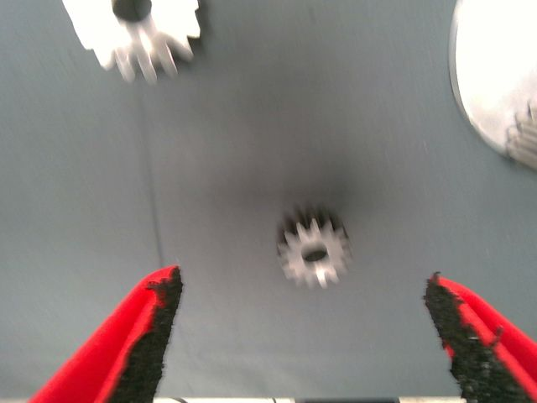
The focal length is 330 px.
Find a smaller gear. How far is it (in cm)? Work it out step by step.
Position in the image: (314, 239)
Edge pixels: (279, 253), (347, 244)
Size in pixels = √((347 − 279)² + (253 − 244)²) = 69 px
True size ≈ 4.5 cm
Distance from the camera = focal length × true size / size in pixels = 330 × 4.5 / 69 = 21.5 cm
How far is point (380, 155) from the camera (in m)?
0.188
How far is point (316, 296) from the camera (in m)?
0.236
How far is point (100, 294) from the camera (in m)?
0.229
